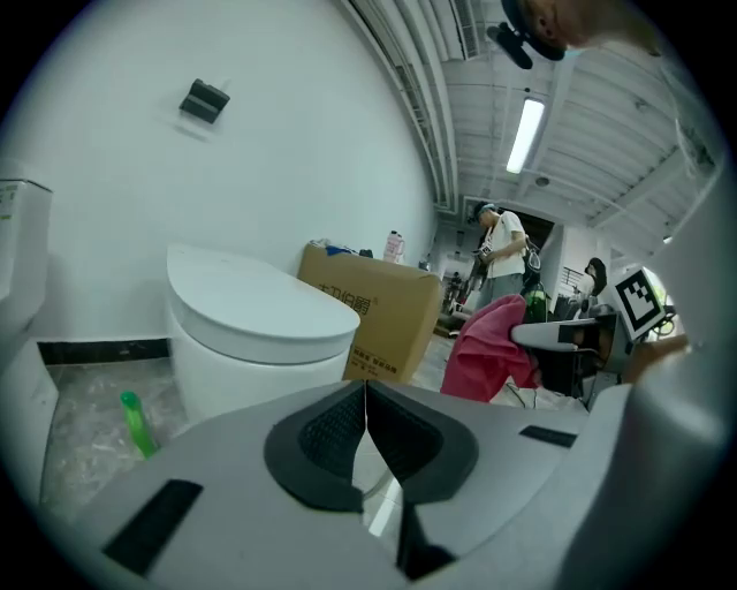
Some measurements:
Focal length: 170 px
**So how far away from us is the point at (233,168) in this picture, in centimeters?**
about 50.8 cm

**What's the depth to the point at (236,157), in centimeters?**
about 49.5 cm

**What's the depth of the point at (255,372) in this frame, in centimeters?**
about 16.4 cm

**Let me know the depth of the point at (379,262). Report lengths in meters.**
about 0.763 m

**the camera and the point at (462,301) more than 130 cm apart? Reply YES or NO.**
YES

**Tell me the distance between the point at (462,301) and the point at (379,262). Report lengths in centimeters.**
about 278.8 cm

